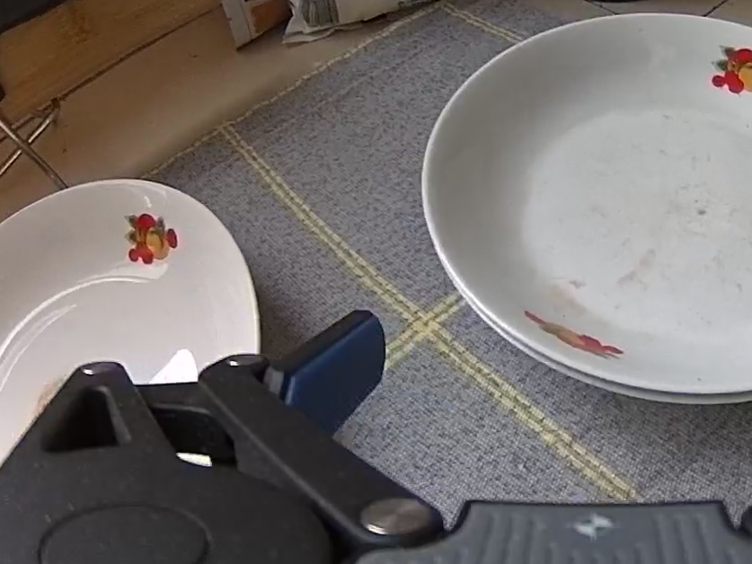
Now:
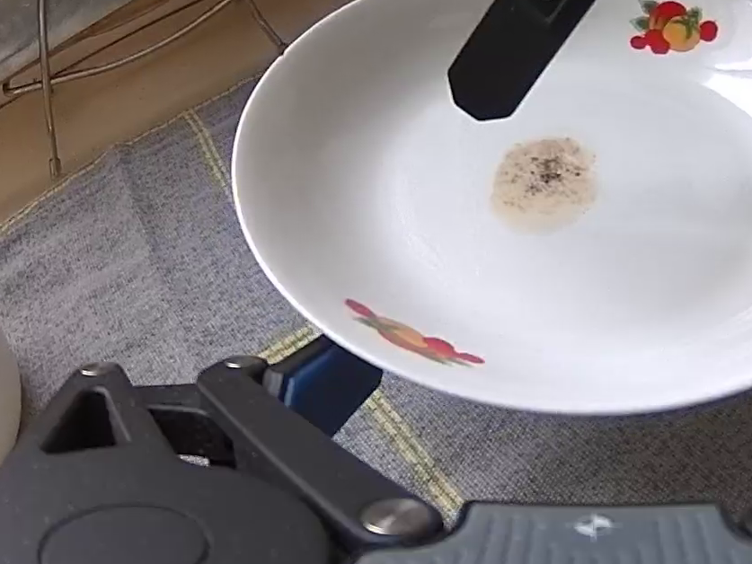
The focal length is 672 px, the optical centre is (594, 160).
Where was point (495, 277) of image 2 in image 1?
out of view
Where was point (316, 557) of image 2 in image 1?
on the gripper
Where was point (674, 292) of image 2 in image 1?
out of view
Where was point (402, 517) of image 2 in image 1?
on the gripper
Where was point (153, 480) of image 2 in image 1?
on the gripper
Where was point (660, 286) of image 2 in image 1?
out of view
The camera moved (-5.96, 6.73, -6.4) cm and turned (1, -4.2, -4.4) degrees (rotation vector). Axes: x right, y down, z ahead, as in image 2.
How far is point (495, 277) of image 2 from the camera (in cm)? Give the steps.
Same point in image 1: out of view, so can't triangulate
Estimated depth ≈ 15.8 cm
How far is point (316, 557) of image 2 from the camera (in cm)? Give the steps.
Same point in image 1: it moves with the camera, so can't triangulate
Estimated depth ≈ 5.2 cm
